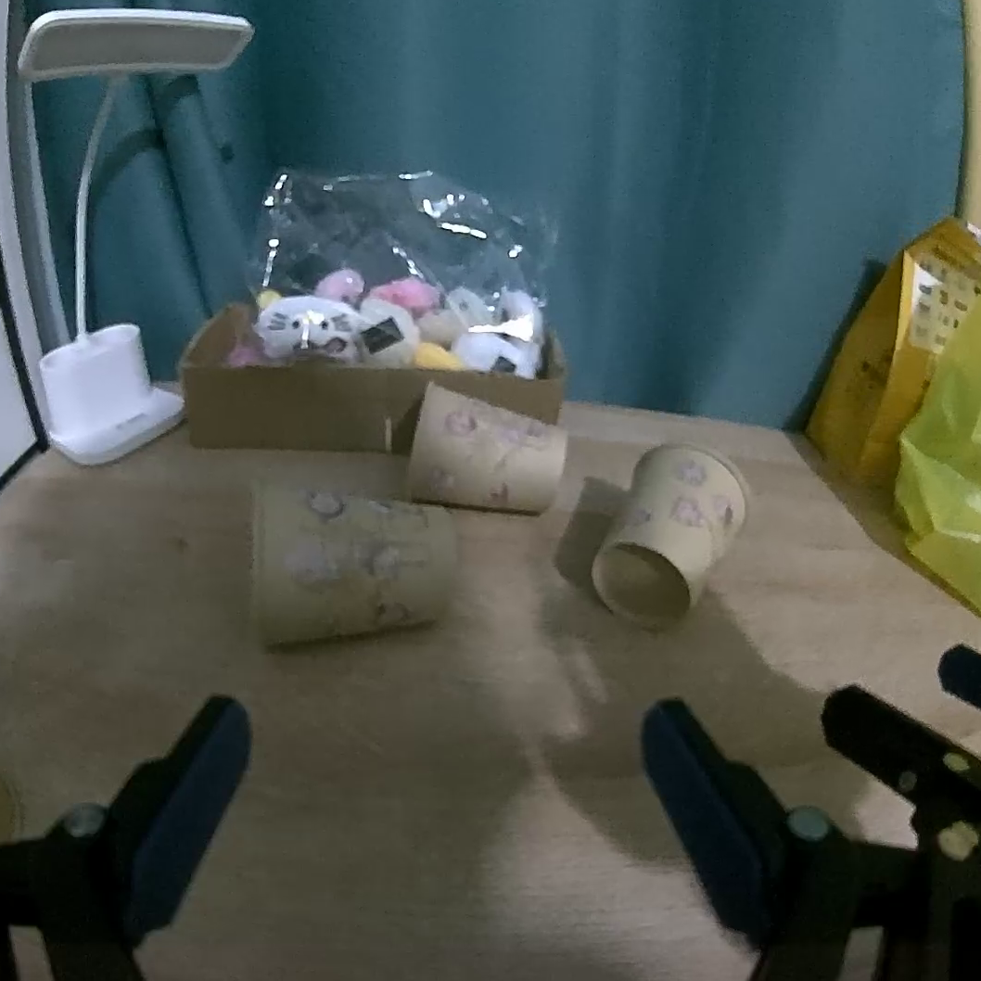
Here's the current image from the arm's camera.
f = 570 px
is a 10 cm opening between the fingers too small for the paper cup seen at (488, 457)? No.
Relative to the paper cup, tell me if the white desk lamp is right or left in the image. left
